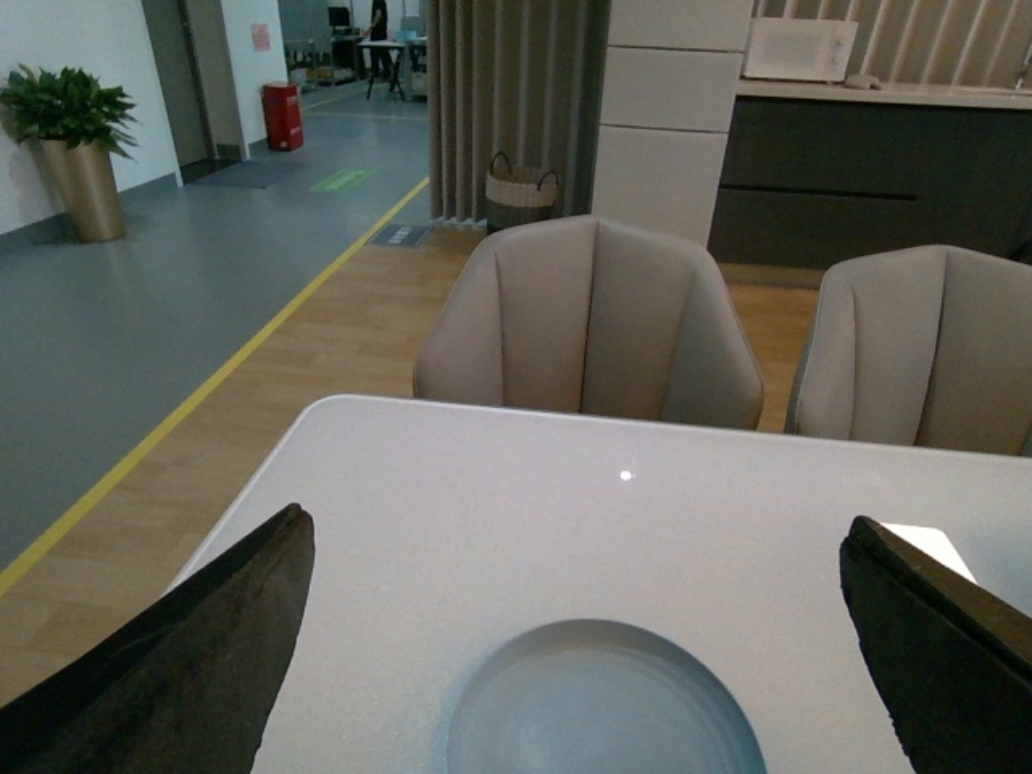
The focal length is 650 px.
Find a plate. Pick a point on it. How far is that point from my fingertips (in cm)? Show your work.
Where the fingertips would meet: pixel (571, 531), depth ≈ 10.2 cm
Plate: pixel (597, 710), depth ≈ 45.4 cm
Forward = object depth − fingertip depth = 45.4 − 10.2 = 35.2 cm
Right of the fingertips ≈ 4.9 cm
Down from the fingertips ≈ 20.2 cm
Distance = √(forward² + right² + down²) = √(35.2² + 4.9² + 20.2²) = 40.9 cm
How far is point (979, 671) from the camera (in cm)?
7.3
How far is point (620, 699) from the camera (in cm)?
46.2
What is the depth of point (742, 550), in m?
0.614
